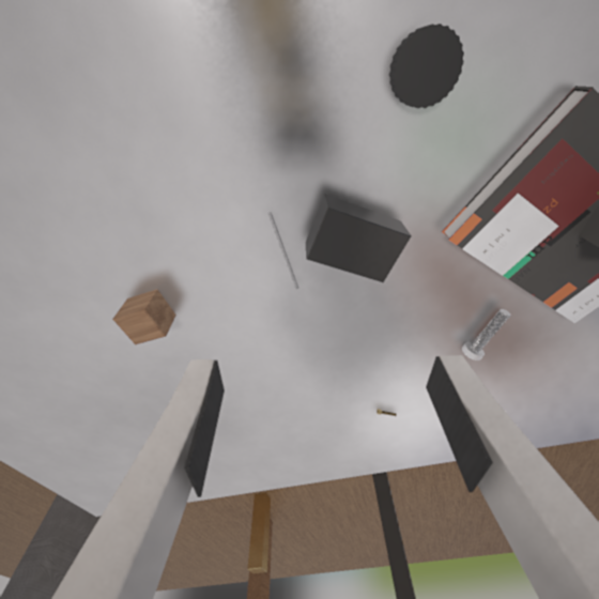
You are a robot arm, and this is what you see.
farther from lens, the cube at 144,317 or the cap at 427,65: cube
the spot at 393,220 distance to camera (millimetres): 277
real distance the cube at 144,317 to the bolt at 485,335 (millimetres): 359
camera-nearest of the bolt at 485,335 and the book at 542,210: book
the block at 355,239 to the book at 542,210 straight line (millimetres): 160
the block at 355,239 depth (from camera) (millimetres): 260
estimated depth of the spot at 536,208 (millimetres): 264
